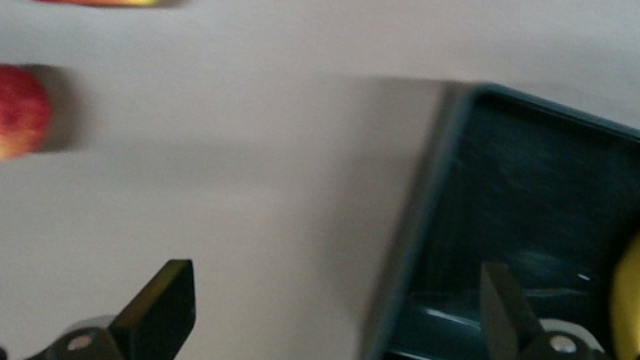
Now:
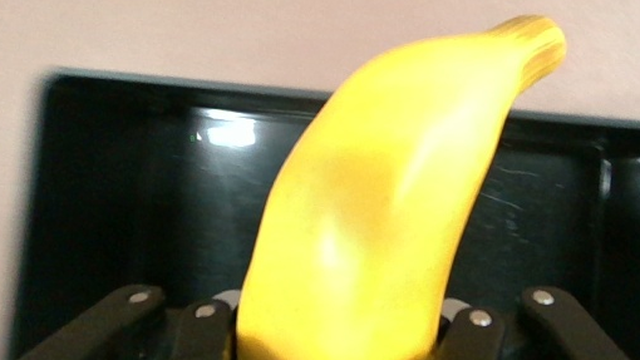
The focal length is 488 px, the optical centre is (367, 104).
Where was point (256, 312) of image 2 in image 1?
moved
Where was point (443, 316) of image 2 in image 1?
on the gripper
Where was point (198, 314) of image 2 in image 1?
on the gripper
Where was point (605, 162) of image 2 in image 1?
out of view
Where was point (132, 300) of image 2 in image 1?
on the gripper
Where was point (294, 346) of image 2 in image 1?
out of view
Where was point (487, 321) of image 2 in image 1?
on the gripper
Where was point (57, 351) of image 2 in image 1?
on the gripper
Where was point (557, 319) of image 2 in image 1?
on the gripper
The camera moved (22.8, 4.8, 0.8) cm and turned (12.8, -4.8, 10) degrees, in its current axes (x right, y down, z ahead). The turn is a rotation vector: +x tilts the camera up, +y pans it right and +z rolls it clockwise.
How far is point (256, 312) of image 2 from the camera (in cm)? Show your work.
Same point in image 1: it moved, so can't triangulate
Estimated depth ≈ 10.6 cm
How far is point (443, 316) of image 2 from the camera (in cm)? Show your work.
Same point in image 1: it moves with the camera, so can't triangulate
Estimated depth ≈ 12.1 cm
